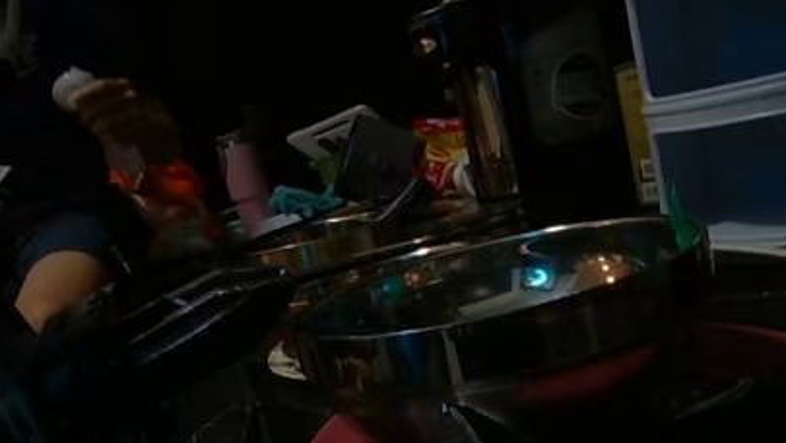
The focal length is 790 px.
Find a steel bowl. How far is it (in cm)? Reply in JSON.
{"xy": [565, 311], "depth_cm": 24.8}
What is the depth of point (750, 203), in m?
0.537
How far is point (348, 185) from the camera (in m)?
1.205
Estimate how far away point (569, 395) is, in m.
0.259
